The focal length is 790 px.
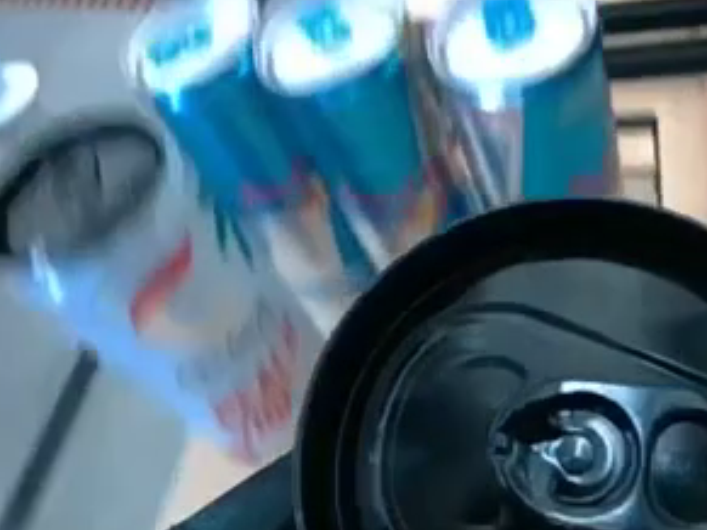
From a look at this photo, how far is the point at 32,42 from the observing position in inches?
108.75

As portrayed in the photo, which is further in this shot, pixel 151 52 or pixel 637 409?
pixel 151 52

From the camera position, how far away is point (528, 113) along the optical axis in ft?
0.746

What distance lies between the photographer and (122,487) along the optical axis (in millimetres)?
1602

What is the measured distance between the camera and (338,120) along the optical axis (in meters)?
0.262

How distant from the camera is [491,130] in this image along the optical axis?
236 mm

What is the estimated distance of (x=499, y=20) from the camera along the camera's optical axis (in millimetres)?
240

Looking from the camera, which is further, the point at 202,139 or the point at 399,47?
the point at 202,139

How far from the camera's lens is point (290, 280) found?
13.92 inches

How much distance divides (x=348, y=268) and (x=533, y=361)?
0.860 ft

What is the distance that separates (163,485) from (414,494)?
1577 millimetres

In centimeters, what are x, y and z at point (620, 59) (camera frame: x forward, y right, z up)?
(58.4, 20.2, 15.6)

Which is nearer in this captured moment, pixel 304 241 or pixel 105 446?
pixel 304 241

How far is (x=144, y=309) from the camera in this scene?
0.227 m

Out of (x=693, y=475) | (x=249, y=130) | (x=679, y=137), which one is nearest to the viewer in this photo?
(x=693, y=475)

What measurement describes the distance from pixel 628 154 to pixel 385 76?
34.5cm

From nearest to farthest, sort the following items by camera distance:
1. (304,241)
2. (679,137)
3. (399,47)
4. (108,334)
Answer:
1. (108,334)
2. (399,47)
3. (304,241)
4. (679,137)

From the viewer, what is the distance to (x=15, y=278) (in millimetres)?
213

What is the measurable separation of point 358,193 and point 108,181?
96mm

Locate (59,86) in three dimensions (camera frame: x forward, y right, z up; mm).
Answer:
(2556, -849, 520)

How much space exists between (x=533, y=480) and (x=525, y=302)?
0.071 feet

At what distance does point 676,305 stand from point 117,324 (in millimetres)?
174

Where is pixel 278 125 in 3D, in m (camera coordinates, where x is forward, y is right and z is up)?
(0.288, -0.025, 0.048)
